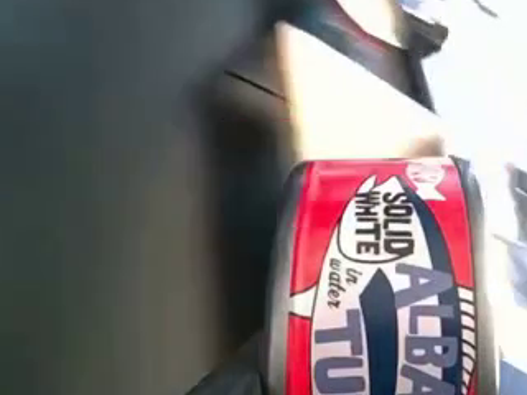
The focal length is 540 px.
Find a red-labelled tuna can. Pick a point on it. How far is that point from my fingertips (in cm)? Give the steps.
Where the fingertips would meet: at (365, 353), depth ≈ 10.9 cm
Red-labelled tuna can: at (381, 357), depth ≈ 7.4 cm
Ahead = object depth − fingertip depth = 7.4 − 10.9 = -3.5 cm
Right of the fingertips ≈ -0.1 cm
Down from the fingertips ≈ -0.5 cm
Total distance = √(ahead² + right² + down²) = √((-3.5)² + (-0.1)² + (-0.5)²) = 3.5 cm
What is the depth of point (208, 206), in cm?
26.5
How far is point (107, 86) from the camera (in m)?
0.243
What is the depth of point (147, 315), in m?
0.220
